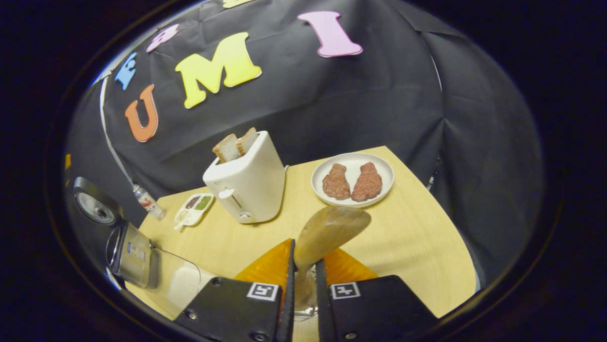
The 3D distance between pixel (317, 161) and pixel (173, 205) comes to 64.8 centimeters.
Of pixel (433, 169) and pixel (173, 205), the camera is closer to pixel (173, 205).
Depth-wise, of pixel (366, 135) and pixel (185, 250), the nearer is pixel (185, 250).
The distance between the lens and pixel (179, 124) is 51.4 centimeters.
Pixel (317, 161) lies at roughly 49.8 centimeters from the camera.
The z-distance from the camera to pixel (178, 231) is 37.2 centimeters.
